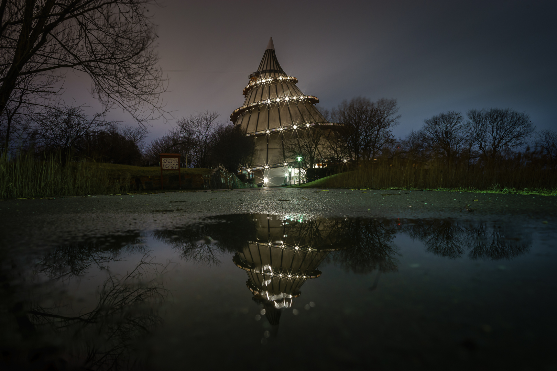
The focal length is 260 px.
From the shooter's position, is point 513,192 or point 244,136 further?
point 244,136

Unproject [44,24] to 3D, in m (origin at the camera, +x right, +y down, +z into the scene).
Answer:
(-4.40, -3.03, 4.89)

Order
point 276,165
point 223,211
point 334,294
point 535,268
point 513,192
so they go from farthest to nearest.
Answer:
1. point 276,165
2. point 513,192
3. point 223,211
4. point 535,268
5. point 334,294

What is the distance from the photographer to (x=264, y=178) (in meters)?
40.1

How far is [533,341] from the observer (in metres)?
0.50

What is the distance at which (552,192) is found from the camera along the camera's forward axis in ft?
17.4

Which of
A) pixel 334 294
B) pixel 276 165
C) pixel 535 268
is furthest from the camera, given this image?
pixel 276 165

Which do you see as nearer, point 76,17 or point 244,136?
point 76,17

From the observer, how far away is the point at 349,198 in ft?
14.5

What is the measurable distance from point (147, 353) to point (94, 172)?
7.65 meters

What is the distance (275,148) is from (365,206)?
38.4 meters

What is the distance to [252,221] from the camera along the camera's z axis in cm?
217

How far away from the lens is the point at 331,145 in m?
22.8

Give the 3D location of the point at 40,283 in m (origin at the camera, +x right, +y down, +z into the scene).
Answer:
(-0.79, 0.33, 0.87)

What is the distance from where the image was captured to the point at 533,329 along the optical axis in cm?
54

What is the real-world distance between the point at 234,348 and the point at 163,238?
1223 mm

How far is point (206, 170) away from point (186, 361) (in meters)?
18.5

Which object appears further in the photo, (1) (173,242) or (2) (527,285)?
(1) (173,242)

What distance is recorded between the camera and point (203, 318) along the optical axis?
2.04ft

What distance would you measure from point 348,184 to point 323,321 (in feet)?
33.0

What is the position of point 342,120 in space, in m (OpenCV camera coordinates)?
(5.40, -5.52, 22.02)

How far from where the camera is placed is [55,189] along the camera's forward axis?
18.3 ft

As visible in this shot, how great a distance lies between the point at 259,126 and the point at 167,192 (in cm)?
3778
